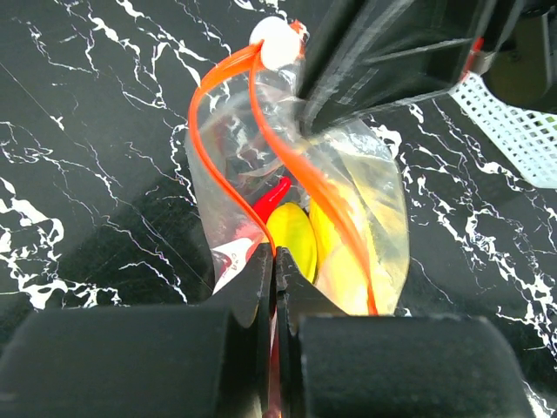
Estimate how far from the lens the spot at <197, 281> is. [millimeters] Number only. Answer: 307
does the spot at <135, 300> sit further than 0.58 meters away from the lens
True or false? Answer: False
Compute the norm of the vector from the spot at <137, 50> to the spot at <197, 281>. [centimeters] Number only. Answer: 23.2
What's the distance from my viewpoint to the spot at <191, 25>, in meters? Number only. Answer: 0.347
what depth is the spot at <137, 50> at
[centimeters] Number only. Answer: 32.9
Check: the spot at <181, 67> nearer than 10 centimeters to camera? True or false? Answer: False
